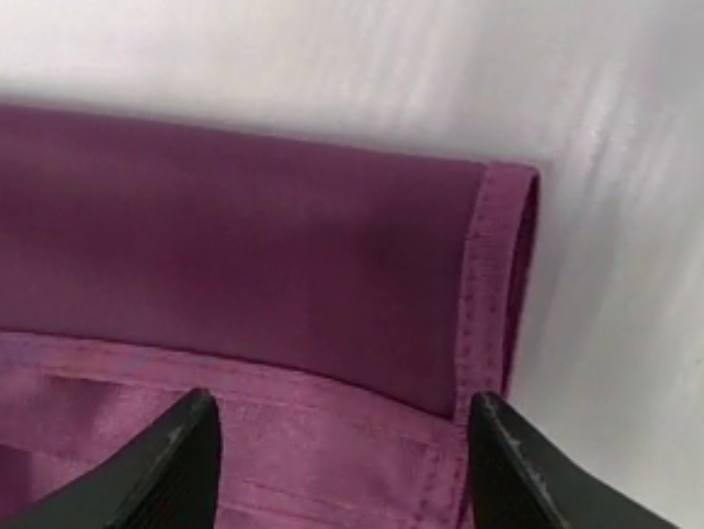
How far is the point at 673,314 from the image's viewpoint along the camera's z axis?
170 millimetres

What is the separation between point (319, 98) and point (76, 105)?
5.7 cm

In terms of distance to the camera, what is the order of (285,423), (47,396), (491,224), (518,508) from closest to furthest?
1. (518,508)
2. (491,224)
3. (285,423)
4. (47,396)

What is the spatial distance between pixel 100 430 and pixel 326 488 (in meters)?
0.055

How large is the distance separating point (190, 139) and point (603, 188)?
8.0 cm

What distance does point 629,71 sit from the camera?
0.167 metres

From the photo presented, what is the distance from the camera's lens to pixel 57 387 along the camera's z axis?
210mm

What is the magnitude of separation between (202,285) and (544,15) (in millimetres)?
83

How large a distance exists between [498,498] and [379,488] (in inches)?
2.63

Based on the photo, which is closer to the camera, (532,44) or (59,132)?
(532,44)

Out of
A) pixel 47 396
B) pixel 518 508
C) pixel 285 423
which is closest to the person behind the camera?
pixel 518 508

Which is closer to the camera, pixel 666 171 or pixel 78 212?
pixel 666 171

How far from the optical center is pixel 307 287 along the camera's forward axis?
182 millimetres

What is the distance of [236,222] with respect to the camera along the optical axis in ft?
0.605

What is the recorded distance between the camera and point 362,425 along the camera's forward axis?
18.3 cm

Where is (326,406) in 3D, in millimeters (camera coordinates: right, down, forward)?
(-5, 28, 185)

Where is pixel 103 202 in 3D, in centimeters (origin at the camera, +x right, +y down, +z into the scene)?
(-5.1, -1.2, 19.4)

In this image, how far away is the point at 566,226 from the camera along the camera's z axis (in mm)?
174

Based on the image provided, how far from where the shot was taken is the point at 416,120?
181 millimetres

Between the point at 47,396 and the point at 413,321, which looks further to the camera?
the point at 47,396

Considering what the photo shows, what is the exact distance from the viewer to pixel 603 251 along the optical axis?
0.566ft

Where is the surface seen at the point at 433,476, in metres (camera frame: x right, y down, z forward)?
(0.015, 0.040, 0.179)

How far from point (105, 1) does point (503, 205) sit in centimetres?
9.7
